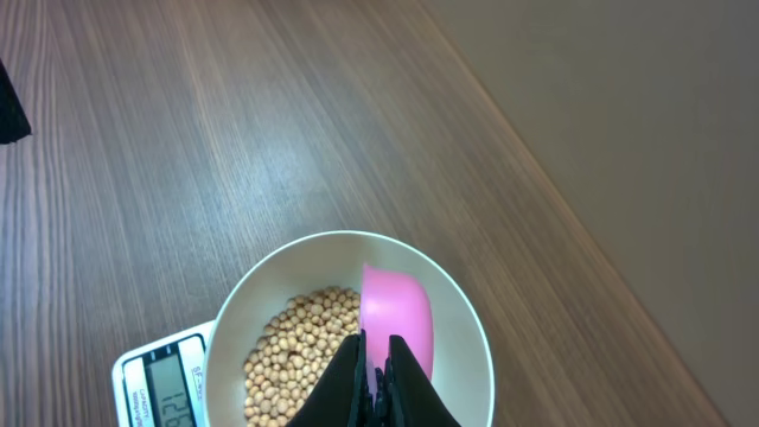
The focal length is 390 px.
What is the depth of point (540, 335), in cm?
36.9
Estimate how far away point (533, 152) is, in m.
0.496
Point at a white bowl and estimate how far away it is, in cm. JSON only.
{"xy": [317, 262], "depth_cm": 26.7}
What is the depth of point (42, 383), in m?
0.259
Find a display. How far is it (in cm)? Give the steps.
Position in the image: (164, 369)
Edges: (155, 397), (185, 390)
Apparent size = sqrt((185 - 155)^2 + (397 - 390)^2) = 31 px
True size ≈ 2.0 cm
Distance = focal length * true size / apparent size = 390 * 2.0 / 31 = 25.2 cm
